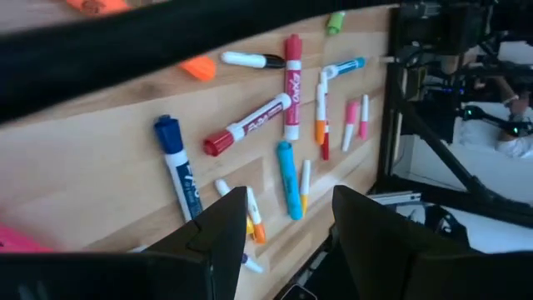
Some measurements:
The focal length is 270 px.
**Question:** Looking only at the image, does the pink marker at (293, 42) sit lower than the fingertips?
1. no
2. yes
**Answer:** 1

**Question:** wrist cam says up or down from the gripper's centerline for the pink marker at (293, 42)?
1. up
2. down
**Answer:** 1

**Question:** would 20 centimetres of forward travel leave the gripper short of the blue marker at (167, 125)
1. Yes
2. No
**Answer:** 2

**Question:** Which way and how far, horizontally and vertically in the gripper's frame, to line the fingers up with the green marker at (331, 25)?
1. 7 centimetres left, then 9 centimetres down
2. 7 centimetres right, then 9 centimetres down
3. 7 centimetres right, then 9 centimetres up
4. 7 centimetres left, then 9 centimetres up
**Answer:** 3

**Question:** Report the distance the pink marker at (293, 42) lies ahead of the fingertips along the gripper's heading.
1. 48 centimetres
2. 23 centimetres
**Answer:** 2

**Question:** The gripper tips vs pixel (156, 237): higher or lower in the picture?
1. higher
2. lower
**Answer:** 1

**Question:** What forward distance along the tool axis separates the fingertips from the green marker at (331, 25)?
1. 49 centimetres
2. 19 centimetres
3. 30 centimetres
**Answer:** 3

